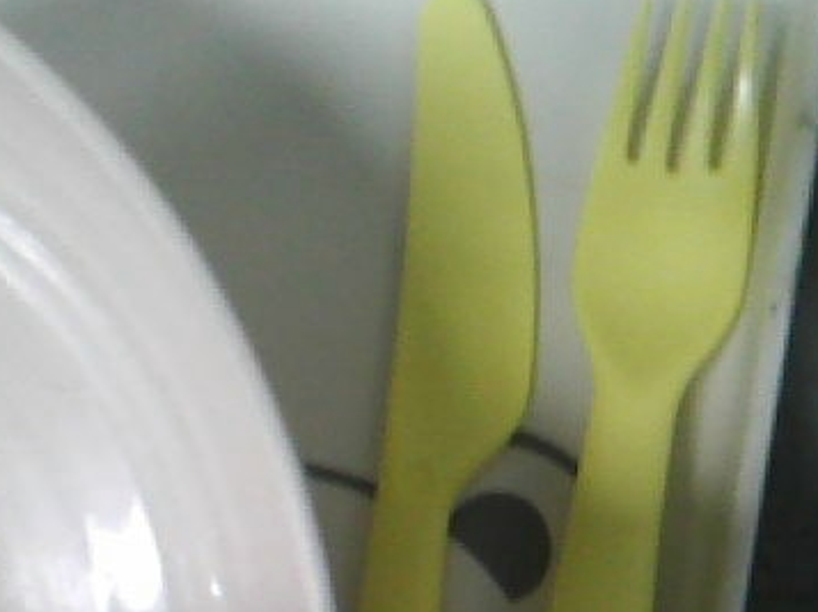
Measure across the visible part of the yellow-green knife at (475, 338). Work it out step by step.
Real size ≈ 2.2 cm
Edges: (398, 330), (534, 345)
Size in the image = √((534 - 398)² + (345 - 330)²) = 137 px
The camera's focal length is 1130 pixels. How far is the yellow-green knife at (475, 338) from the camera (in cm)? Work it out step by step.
Depth = focal length × real size / size in the image = 1130 × 2.2 / 137 = 18.1 cm
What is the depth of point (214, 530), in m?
0.142
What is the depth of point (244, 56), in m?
0.202
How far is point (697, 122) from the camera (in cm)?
17.2
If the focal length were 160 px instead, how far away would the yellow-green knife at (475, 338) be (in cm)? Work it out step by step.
Depth = focal length × real size / size in the image = 160 × 2.2 / 137 = 2.6 cm
